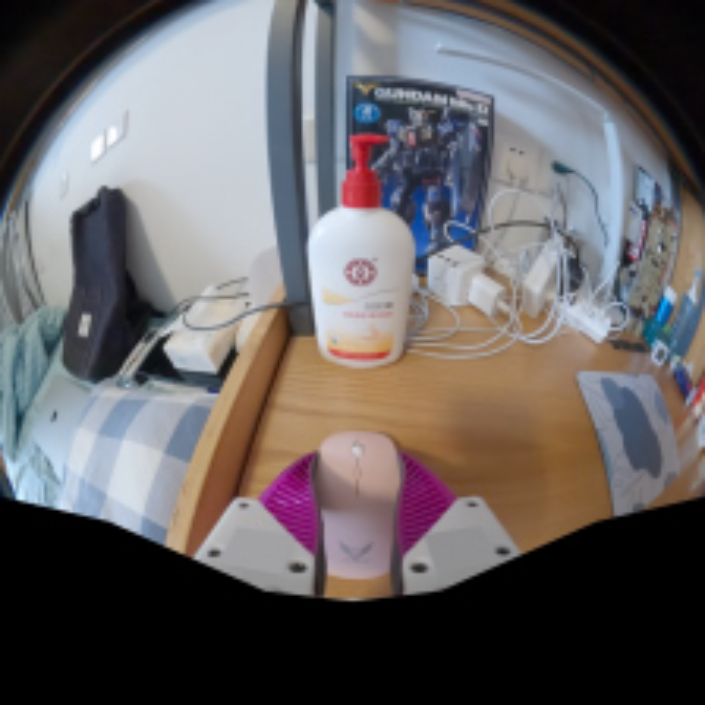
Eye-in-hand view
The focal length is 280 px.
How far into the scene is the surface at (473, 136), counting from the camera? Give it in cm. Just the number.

26.1

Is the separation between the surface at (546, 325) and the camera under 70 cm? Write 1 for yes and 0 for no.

1

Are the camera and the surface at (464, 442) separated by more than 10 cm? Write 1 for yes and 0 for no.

1

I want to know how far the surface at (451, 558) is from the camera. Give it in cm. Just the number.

6.3

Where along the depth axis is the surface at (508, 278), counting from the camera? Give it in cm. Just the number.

42.4

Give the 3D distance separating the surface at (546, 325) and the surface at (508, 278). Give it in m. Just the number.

0.125

